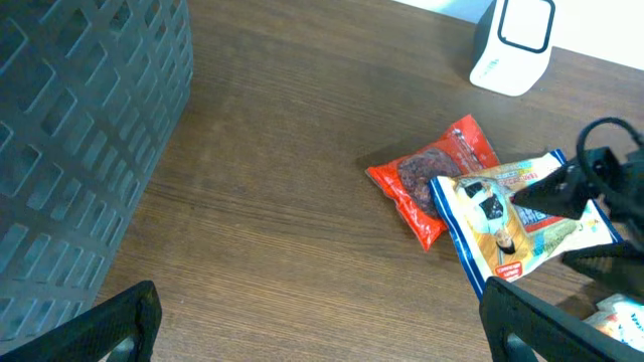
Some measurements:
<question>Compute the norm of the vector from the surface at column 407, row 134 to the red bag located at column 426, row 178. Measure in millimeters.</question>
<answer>85mm.</answer>
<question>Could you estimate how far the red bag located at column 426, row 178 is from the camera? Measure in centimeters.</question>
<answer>38.2cm.</answer>
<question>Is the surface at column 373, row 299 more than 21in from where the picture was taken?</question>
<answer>No.</answer>
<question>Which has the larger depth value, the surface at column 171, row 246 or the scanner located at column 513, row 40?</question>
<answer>The scanner located at column 513, row 40.</answer>
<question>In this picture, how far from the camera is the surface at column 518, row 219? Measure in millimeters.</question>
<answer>356mm.</answer>
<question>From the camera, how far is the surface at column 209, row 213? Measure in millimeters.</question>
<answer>361mm.</answer>
